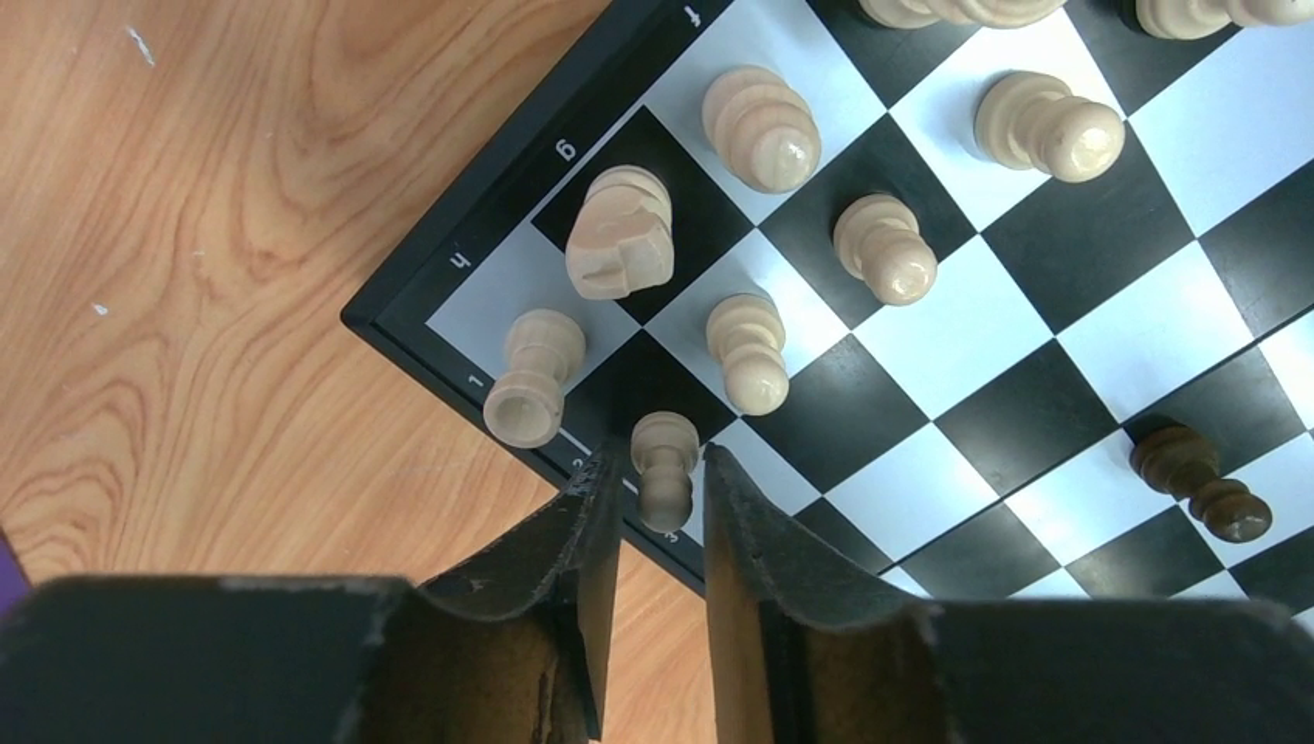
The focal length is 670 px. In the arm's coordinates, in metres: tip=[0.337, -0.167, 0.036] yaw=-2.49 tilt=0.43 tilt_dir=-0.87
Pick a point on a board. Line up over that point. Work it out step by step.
Board: at (1110, 321)
Going straight down, the gripper lands at: (662, 456)
Error right in the picture ≈ 0.095 m
Error up in the picture ≈ 0.031 m
Picture right, in the arm's axes = (cos(yaw), sin(yaw)) = (cos(-2.49), sin(-2.49)) = (-0.795, -0.606)
Picture up, in the arm's axes = (-sin(yaw), cos(yaw)) = (0.606, -0.795)
Move = error right × picture right + error up × picture up = 0.095 × (-0.795, -0.606) + 0.031 × (0.606, -0.795) = (-0.057, -0.082) m
New position = tip + move = (0.337, -0.167) + (-0.057, -0.082) = (0.280, -0.249) m
Length of the move = √((-0.057)² + (-0.082)²) = 0.100 m
Lined up to begin with (within 0.02 m)? 0.100 ≥ 0.02, so no
